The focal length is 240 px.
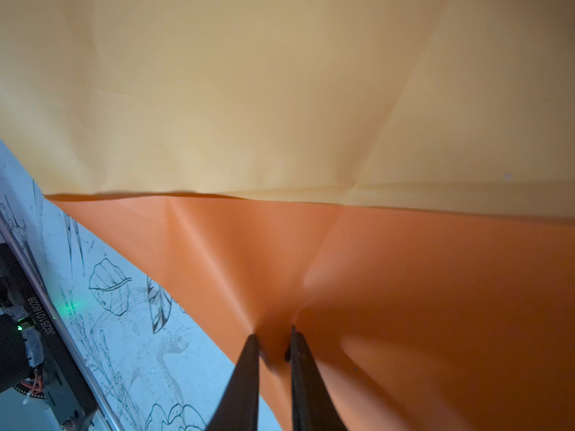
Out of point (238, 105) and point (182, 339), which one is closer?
point (238, 105)

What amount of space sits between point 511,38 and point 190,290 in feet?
0.49

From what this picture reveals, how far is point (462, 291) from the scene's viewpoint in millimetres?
77

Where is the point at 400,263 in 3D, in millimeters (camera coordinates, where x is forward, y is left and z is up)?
(83, -37, -15)

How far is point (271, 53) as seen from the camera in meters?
0.08

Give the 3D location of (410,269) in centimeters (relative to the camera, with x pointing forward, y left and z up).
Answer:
(8.2, -3.9, -1.6)

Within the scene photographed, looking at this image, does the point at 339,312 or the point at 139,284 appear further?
the point at 139,284

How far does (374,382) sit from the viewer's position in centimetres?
9.4

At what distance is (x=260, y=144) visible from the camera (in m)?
0.09

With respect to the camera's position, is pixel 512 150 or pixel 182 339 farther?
pixel 182 339

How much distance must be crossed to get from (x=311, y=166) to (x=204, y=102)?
0.04 metres

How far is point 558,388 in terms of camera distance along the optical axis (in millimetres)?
72

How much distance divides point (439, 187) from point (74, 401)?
305 millimetres

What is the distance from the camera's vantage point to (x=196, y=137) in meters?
0.09

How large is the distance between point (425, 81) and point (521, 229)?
0.04 m

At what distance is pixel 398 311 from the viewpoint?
3.38 inches

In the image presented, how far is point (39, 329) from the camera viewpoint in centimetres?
21.6

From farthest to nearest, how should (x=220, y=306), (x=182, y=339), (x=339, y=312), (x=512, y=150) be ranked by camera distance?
(x=182, y=339) → (x=220, y=306) → (x=339, y=312) → (x=512, y=150)

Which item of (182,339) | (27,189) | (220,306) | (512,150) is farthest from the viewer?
(27,189)

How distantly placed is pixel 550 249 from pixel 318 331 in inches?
2.89

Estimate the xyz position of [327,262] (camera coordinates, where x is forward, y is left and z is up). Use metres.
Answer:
(0.092, -0.014, -0.016)

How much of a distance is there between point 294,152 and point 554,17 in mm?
69

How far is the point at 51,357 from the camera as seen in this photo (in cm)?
20.9
